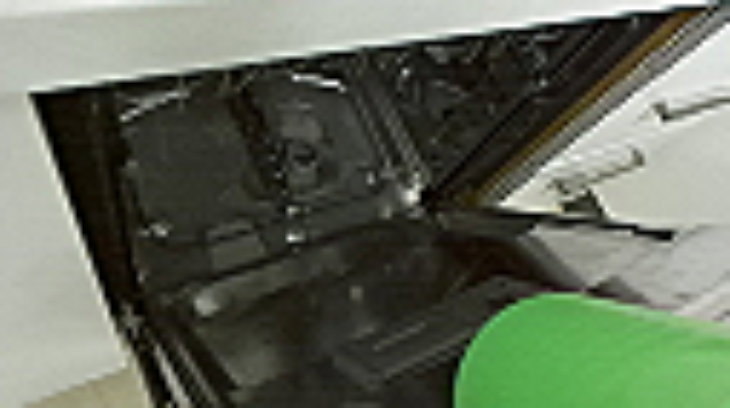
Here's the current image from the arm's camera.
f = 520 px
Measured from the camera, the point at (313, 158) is 40.1 inches away.
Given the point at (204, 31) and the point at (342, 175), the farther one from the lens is the point at (342, 175).
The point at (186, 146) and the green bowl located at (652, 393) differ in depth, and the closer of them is the green bowl located at (652, 393).
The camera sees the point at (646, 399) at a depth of 5.1 inches.
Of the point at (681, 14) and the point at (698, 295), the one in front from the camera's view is the point at (698, 295).
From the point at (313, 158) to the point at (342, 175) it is 2.5 inches.
